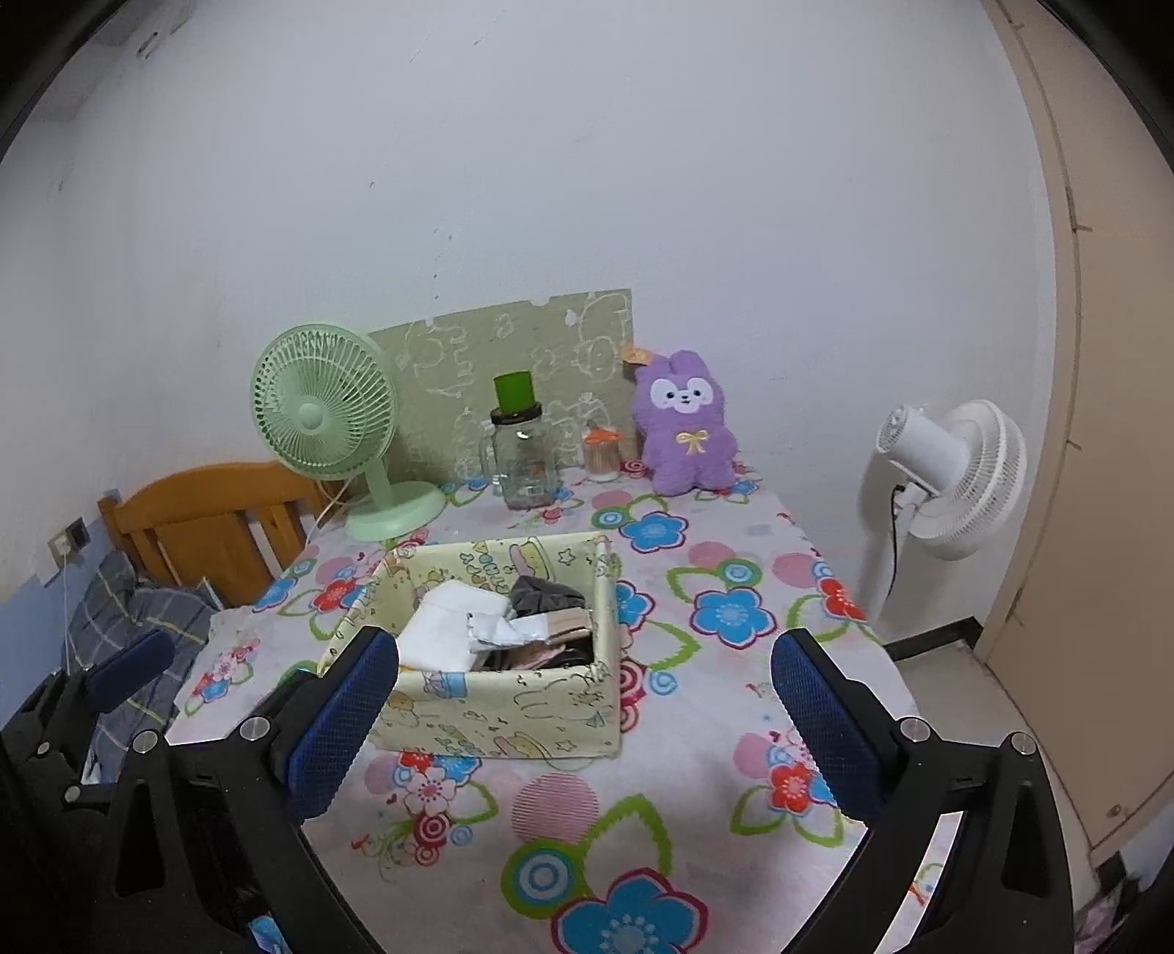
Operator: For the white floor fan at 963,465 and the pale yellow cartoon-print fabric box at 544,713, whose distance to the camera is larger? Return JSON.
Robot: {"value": "white floor fan"}
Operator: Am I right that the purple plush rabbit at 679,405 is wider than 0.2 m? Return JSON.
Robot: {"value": false}
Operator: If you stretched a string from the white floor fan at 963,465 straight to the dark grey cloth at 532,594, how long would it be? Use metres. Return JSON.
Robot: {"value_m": 0.694}
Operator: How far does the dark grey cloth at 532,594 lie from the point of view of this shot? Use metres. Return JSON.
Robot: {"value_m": 0.343}
